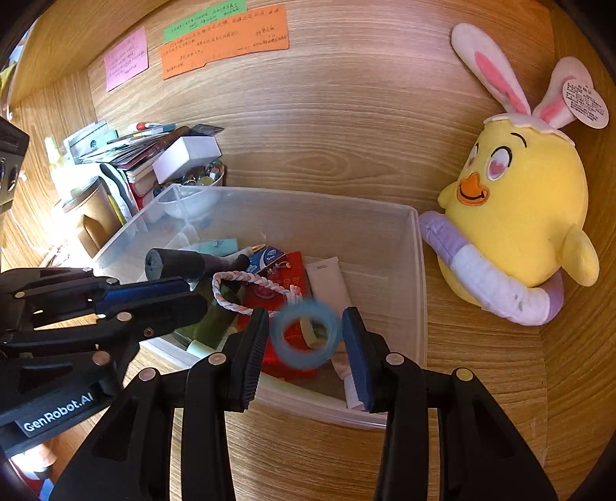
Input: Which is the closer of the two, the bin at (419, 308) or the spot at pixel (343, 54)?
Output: The bin at (419, 308) is closest.
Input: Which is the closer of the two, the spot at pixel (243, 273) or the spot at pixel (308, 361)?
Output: The spot at pixel (308, 361) is closest.
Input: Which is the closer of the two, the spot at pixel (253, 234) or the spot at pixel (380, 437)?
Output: The spot at pixel (380, 437) is closest.
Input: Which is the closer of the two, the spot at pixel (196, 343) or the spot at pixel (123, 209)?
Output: The spot at pixel (196, 343) is closest.
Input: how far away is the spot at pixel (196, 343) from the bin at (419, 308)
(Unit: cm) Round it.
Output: Approximately 13 cm.
